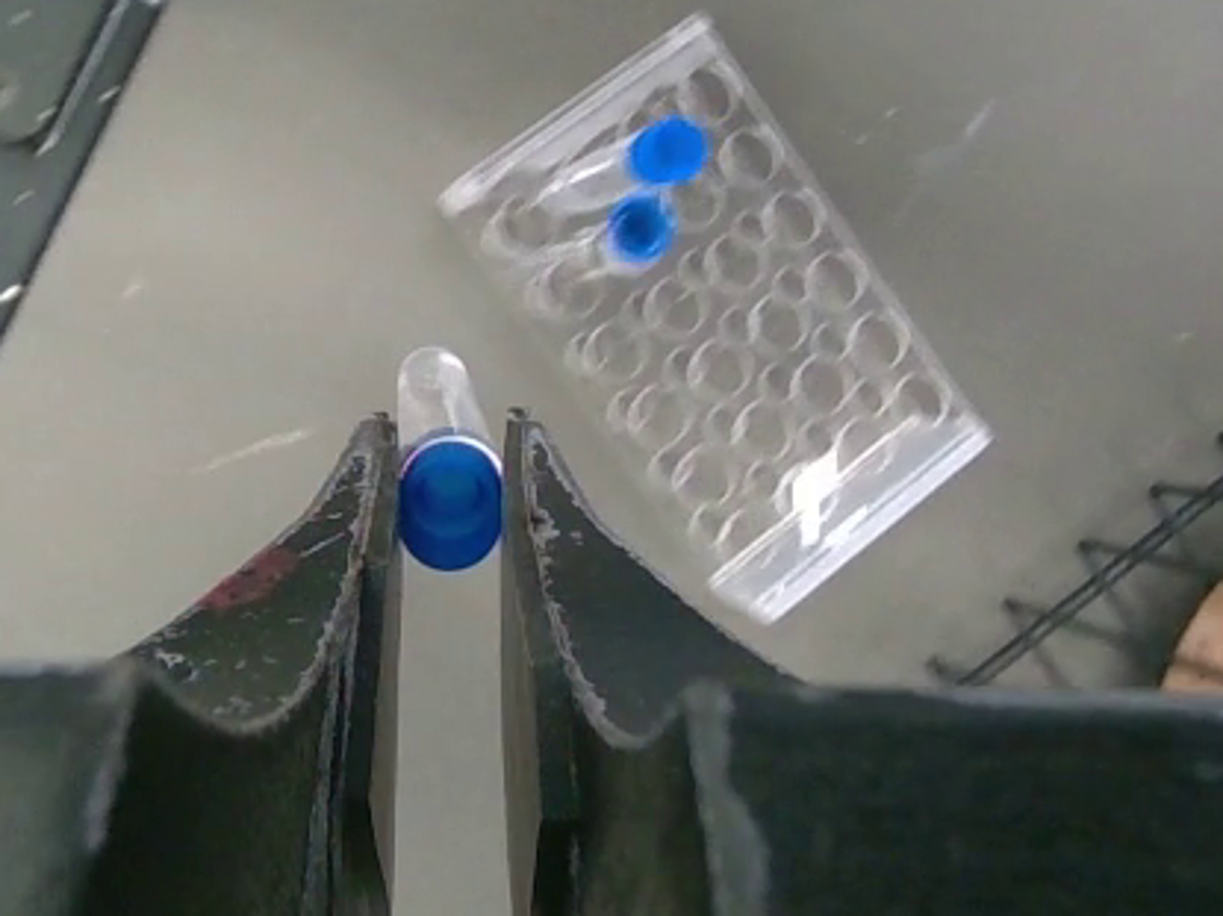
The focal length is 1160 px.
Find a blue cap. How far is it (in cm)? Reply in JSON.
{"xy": [446, 490], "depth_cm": 12.8}
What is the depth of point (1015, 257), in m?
0.334
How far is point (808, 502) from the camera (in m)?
0.292
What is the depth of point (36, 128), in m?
0.284
